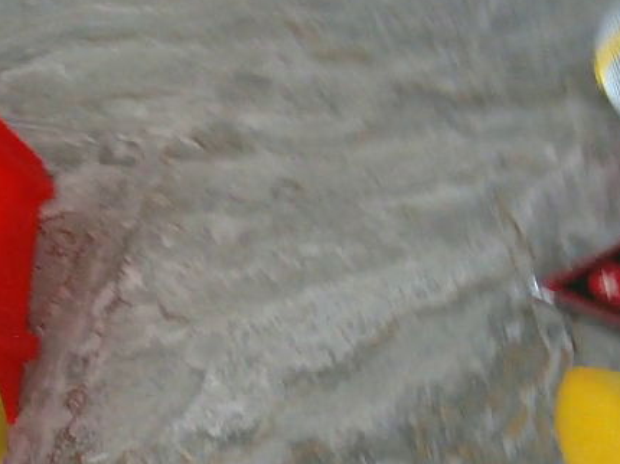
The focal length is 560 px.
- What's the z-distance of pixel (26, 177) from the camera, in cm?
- Approximately 27.9 centimetres.
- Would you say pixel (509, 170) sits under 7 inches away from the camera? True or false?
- False.
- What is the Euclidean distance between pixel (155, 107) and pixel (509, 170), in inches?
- Approximately 7.8 inches.
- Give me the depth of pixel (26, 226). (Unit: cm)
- Approximately 28.0 centimetres.
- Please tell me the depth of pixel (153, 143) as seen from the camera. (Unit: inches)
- Approximately 12.2 inches.
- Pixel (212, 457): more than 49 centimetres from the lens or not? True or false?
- False.
